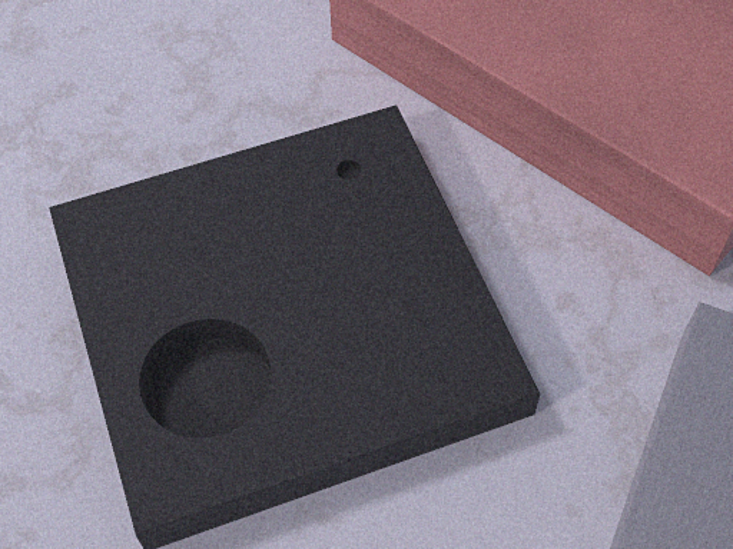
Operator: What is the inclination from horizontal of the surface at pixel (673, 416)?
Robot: approximately 0°
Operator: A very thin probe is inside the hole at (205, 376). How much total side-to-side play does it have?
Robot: approximately 0.039 m
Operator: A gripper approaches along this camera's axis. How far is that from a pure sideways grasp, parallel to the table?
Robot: approximately 59°
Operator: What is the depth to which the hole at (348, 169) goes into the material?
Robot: approximately 0.004 m
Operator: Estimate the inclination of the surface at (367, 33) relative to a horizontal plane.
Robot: approximately 90°
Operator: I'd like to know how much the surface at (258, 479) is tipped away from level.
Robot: approximately 0°
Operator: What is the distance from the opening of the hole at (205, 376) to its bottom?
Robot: approximately 0.012 m
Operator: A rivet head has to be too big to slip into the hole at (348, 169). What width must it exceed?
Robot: approximately 0.008 m
